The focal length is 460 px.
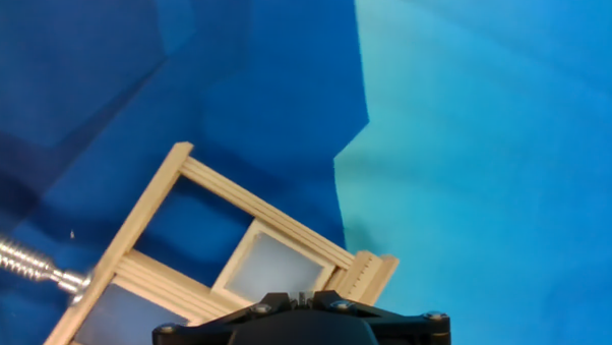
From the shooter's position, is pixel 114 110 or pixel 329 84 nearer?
pixel 114 110

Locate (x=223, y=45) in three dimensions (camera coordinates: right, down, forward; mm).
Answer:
(-46, -71, 257)

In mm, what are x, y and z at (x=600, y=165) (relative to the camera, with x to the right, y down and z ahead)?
(214, -5, 335)

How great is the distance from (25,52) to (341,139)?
0.17m

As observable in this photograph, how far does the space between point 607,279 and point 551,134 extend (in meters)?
0.13

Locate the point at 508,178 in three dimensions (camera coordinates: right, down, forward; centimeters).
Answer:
(14.0, 0.4, 31.7)

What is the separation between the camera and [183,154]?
24.4 cm

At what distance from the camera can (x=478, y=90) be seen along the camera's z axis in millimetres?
302

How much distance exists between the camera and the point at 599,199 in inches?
13.39

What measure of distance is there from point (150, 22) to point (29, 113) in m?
0.08

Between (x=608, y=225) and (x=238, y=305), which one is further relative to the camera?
(x=608, y=225)

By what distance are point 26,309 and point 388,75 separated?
0.24 meters

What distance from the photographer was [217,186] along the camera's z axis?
0.26 m

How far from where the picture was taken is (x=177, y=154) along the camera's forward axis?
243 mm

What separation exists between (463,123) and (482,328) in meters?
0.15

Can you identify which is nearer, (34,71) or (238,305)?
(34,71)

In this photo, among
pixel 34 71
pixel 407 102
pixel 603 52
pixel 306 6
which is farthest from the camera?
pixel 603 52

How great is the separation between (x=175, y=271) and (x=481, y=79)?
22.6 centimetres

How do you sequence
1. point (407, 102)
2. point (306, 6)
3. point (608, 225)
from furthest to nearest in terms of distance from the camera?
point (608, 225) > point (407, 102) > point (306, 6)

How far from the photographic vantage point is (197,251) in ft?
0.88

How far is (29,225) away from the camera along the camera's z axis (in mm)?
242

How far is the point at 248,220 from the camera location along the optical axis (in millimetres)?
272

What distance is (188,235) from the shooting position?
10.40 inches
